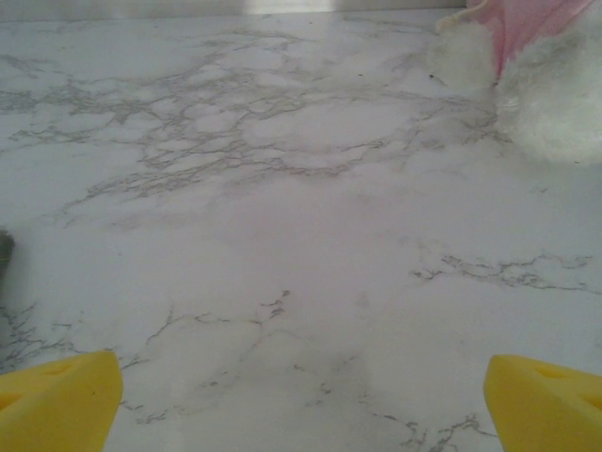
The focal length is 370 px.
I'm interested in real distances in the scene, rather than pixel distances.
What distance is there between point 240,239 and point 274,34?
0.258m

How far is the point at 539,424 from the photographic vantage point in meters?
0.074

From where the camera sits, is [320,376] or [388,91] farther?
[388,91]

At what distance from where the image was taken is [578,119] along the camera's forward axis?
164mm

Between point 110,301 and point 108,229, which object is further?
point 108,229

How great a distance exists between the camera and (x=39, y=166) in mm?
233

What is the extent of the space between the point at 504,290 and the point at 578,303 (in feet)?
0.112

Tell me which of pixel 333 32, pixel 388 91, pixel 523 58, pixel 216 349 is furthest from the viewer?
pixel 333 32

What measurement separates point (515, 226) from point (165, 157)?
0.713ft

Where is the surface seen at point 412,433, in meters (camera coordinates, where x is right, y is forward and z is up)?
(0.043, 0.140, -0.078)

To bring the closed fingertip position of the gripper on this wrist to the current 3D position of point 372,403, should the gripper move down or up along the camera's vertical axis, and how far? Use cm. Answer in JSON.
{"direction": "down", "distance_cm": 3.3}

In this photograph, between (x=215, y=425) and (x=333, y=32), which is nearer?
(x=215, y=425)

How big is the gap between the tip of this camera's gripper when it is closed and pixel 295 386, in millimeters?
64

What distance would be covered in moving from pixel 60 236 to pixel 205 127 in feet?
0.386

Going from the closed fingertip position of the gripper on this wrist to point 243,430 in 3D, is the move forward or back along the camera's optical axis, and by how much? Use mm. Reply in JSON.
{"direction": "forward", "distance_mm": 46}

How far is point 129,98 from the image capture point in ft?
0.937

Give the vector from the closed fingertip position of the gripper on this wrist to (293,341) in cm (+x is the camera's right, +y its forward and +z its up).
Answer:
(-0.4, 6.9, -1.3)

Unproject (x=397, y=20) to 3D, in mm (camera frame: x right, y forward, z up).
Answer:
(103, 392, 222)

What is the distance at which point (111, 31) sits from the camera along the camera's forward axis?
14.24 inches

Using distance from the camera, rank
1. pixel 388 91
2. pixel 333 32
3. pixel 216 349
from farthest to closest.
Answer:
pixel 333 32, pixel 388 91, pixel 216 349

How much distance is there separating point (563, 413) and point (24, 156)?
0.973 feet

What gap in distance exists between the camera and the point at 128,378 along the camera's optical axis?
5.94 inches

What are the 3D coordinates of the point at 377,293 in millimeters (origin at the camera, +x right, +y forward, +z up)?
(37, 179, -31)

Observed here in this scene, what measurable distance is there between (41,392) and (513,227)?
220mm

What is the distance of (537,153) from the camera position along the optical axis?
18.6 cm

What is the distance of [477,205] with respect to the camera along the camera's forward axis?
218 millimetres

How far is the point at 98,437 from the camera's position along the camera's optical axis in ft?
0.279
